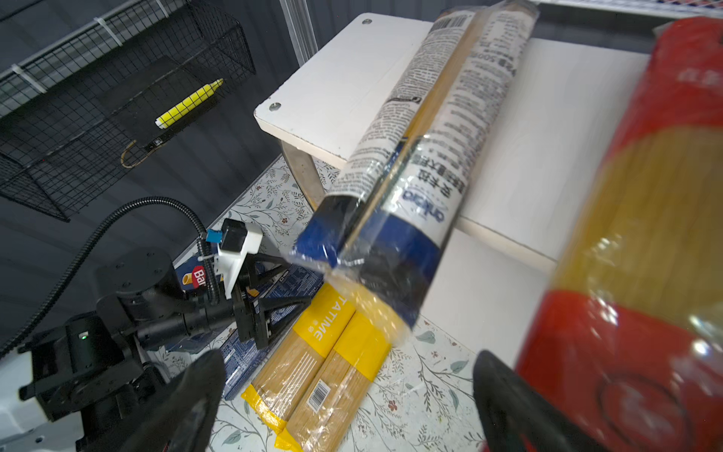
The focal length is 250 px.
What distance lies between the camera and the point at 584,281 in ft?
0.371

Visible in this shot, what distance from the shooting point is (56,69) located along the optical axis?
370mm

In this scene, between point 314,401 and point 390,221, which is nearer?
point 390,221

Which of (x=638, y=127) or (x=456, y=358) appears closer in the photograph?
(x=638, y=127)

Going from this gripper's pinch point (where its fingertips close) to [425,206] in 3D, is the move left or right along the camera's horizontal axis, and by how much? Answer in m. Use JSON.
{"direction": "right", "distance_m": 0.041}

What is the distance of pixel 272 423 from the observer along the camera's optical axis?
405 mm

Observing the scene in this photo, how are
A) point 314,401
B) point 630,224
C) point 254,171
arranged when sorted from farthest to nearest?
point 254,171
point 314,401
point 630,224

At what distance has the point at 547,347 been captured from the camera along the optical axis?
0.108 meters

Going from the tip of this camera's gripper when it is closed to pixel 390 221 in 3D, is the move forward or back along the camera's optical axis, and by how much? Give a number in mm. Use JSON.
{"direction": "forward", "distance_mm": 40}

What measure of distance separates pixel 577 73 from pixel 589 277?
0.175m

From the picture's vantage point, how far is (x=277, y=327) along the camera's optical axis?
34.3cm

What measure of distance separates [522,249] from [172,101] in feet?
1.641

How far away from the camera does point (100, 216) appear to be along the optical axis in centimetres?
49.9

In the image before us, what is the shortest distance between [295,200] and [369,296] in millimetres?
545

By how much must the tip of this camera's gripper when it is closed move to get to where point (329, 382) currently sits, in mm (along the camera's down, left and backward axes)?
(195, 35, -321)

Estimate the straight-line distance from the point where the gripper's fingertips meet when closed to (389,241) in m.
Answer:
0.058

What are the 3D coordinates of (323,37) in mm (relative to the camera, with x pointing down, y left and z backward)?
(-439, 69, -648)

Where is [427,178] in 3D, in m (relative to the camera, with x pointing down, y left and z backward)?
(-0.023, -0.045, -0.146)

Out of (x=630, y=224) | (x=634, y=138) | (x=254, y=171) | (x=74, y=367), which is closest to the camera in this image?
(x=630, y=224)

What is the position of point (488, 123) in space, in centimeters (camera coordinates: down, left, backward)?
(-6.1, -9.2, -16.8)

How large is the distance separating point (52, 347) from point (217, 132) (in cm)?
47.0

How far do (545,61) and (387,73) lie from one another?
13.4cm

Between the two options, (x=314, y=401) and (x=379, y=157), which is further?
(x=314, y=401)

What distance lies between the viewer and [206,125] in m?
0.576

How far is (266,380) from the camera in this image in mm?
435

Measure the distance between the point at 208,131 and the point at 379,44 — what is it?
0.475 m

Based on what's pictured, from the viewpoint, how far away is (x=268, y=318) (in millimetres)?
335
